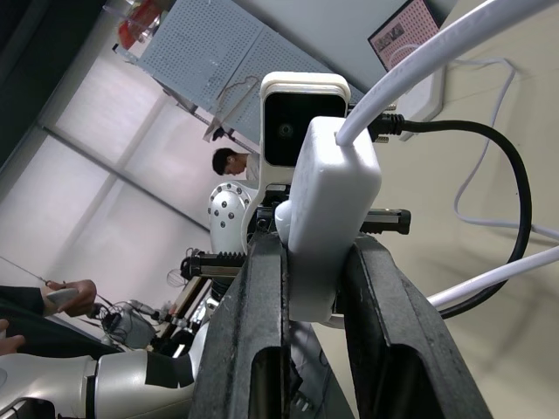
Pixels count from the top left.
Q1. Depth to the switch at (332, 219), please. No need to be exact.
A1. I'd estimate 3 inches.

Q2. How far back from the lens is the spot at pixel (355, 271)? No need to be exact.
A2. It's 3 inches away.

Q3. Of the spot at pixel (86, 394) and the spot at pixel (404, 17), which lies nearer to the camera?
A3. The spot at pixel (86, 394) is closer.

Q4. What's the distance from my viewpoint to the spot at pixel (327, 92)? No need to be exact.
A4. Around 7 inches.

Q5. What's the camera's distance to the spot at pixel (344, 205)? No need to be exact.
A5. That's 3 inches.

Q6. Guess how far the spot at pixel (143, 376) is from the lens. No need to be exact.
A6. 11 inches from the camera.

